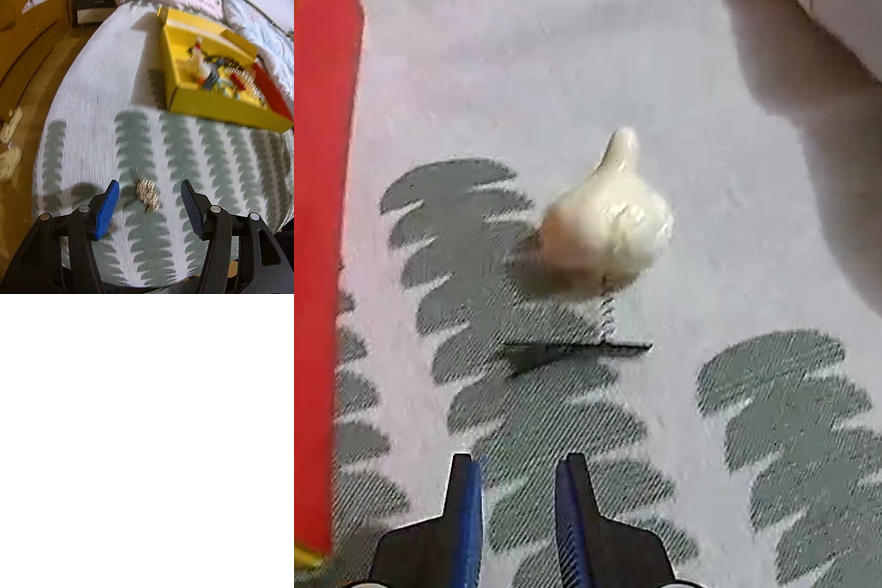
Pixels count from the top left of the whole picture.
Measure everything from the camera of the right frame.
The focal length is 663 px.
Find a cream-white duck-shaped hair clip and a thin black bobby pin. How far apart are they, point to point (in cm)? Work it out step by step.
Cream-white duck-shaped hair clip: pixel (608, 222), depth ≈ 17.1 cm
Thin black bobby pin: pixel (611, 345), depth ≈ 18.3 cm
Gap in the image plane ≈ 3.3 cm
Depth gap = 18.3 − 17.1 = 1.2 cm
Straight-line distance = √(gap in the image plane² + depth gap²) = √(3.3² + 1.2²) = 3.5 cm
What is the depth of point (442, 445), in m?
0.18
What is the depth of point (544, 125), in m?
0.23
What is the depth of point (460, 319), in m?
0.20
